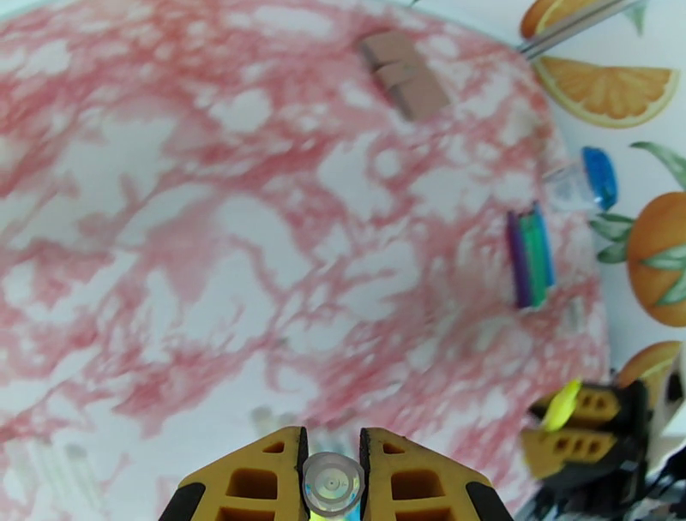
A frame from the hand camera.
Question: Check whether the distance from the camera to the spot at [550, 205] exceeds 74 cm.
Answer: Nope.

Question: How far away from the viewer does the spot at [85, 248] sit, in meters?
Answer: I'd estimate 0.191 m.

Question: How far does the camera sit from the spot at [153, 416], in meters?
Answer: I'd estimate 0.197 m.

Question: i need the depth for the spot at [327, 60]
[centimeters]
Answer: 30.6 cm or so.

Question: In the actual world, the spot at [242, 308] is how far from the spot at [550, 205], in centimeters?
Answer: 46.1 cm

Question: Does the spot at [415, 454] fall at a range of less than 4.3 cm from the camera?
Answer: Nope.

